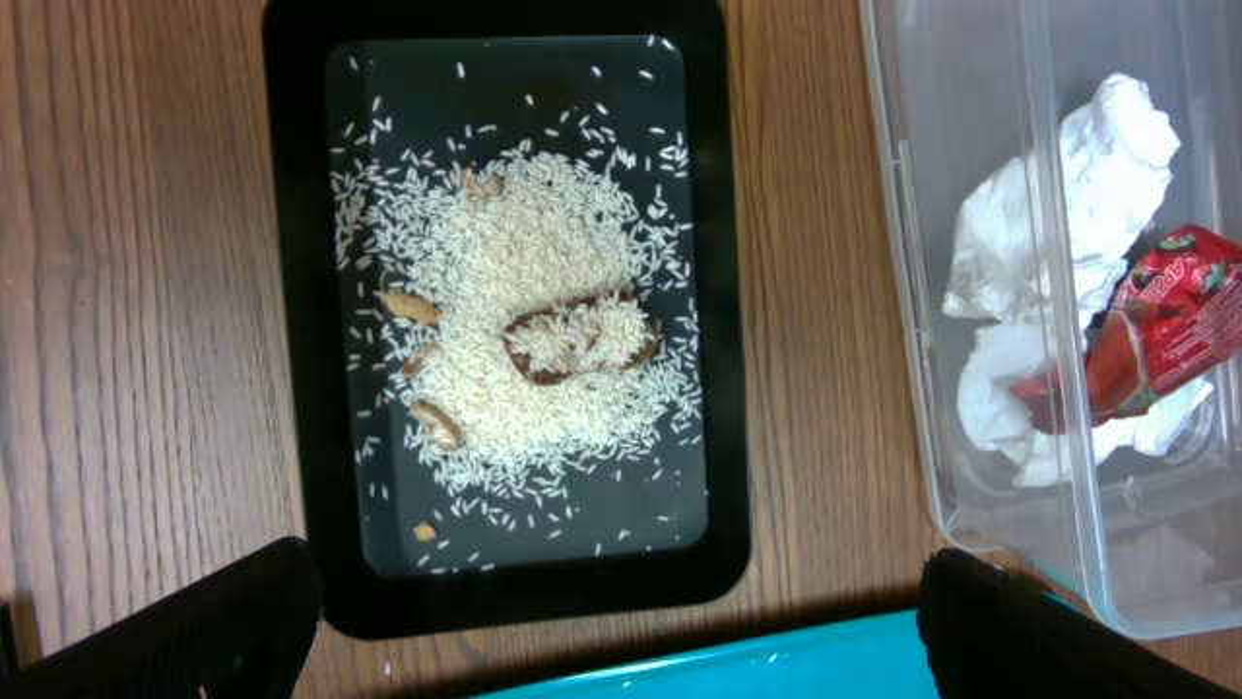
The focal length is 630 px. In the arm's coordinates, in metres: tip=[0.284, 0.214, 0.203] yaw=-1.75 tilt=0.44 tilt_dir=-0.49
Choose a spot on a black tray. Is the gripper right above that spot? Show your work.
Black tray: pixel (550, 581)
Going straight down, the gripper lands at: (558, 408)
Offset right in the image ~ -0.004 m
Offset up in the image ~ -0.085 m
Image right, in the arm's axes = (cos(yaw), sin(yaw)) = (cos(-1.75), sin(-1.75)) = (-0.178, -0.984)
Image up, in the arm's axes = (-sin(yaw), cos(yaw)) = (0.984, -0.178)
Move = offset right * image right + offset up * image up = -0.004 * (-0.178, -0.984) + (-0.085) * (0.984, -0.178) = (-0.083, 0.019) m
Goal = tip + move = (0.284, 0.214) + (-0.083, 0.019) = (0.201, 0.233) m
Length of the move = sqrt((-0.083)**2 + 0.019**2) = 0.085 m
Lined up (within 0.02 m)? 0.085 >= 0.02, so no
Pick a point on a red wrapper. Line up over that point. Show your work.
Red wrapper: pixel (1171, 336)
Going straight down, the gripper lands at: (558, 408)
Offset right in the image ~ 0.293 m
Offset up in the image ~ 0.036 m
Image right, in the arm's axes = (cos(yaw), sin(yaw)) = (cos(-1.75), sin(-1.75)) = (-0.178, -0.984)
Image up, in the arm's axes = (-sin(yaw), cos(yaw)) = (0.984, -0.178)
Move = offset right * image right + offset up * image up = 0.293 * (-0.178, -0.984) + 0.036 * (0.984, -0.178) = (-0.017, -0.295) m
Goal = tip + move = (0.284, 0.214) + (-0.017, -0.295) = (0.267, -0.081) m
Length of the move = sqrt((-0.017)**2 + (-0.295)**2) = 0.295 m
Lined up before moving (within 0.02 m)? 0.295 >= 0.02, so no
